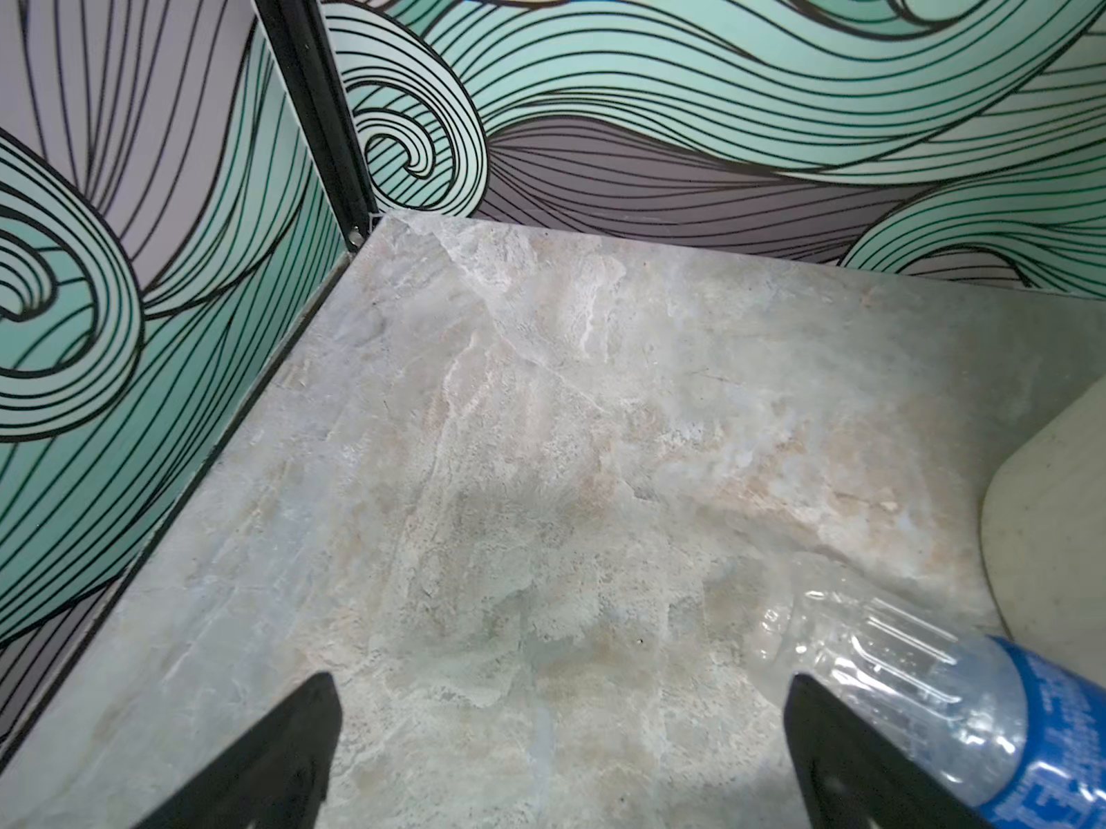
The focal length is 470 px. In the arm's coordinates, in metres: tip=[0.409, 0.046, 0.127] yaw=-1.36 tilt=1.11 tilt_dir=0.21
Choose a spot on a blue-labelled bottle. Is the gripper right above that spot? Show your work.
Blue-labelled bottle: at (1056, 740)
Going straight down, the gripper lands at: (558, 752)
Offset right in the image ≈ 0.159 m
Offset up in the image ≈ -0.003 m
Image right, in the arm's axes = (cos(yaw), sin(yaw)) = (cos(-1.36), sin(-1.36)) = (0.209, -0.978)
Image up, in the arm's axes = (-sin(yaw), cos(yaw)) = (0.978, 0.209)
Move = offset right × image right + offset up × image up = 0.159 × (0.209, -0.978) + (-0.003) × (0.978, 0.209) = (0.030, -0.156) m
Goal = tip + move = (0.409, 0.046) + (0.030, -0.156) = (0.439, -0.110) m
Length of the move = √(0.030² + (-0.156)²) = 0.159 m
Lined up (within 0.02 m)? 0.159 ≥ 0.02, so no
